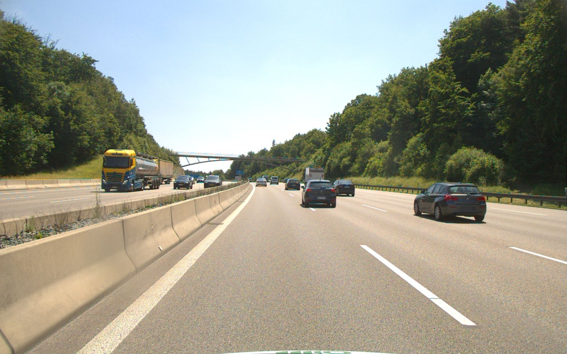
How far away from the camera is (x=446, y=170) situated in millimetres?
60403

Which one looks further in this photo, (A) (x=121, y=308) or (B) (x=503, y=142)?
(B) (x=503, y=142)

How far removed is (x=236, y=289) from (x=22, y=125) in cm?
7184

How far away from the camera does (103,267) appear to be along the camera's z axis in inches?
249

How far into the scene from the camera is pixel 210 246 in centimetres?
1045

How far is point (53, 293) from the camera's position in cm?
485

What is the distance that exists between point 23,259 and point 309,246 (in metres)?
7.02

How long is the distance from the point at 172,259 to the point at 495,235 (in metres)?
9.25

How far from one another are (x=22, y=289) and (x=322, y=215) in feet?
52.9

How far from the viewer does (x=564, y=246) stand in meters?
11.4

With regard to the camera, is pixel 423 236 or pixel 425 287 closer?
pixel 425 287

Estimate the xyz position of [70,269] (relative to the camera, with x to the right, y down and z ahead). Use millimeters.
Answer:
(-2444, 1021, 5343)

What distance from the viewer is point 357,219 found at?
714 inches

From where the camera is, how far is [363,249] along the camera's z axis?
10471 millimetres

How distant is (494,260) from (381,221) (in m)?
8.12

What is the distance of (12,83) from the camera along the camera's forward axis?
71.7 metres

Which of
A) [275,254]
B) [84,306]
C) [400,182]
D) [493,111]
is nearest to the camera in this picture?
[84,306]

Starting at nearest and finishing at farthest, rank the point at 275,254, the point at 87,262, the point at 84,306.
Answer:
the point at 84,306 → the point at 87,262 → the point at 275,254

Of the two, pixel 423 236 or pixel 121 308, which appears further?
pixel 423 236

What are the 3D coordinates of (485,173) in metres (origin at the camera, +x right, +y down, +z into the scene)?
(21.96, -0.01, 53.14)

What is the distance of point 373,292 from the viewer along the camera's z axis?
645 centimetres

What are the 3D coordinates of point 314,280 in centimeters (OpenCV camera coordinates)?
(40, 153, 717)

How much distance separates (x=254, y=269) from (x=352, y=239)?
4790 mm
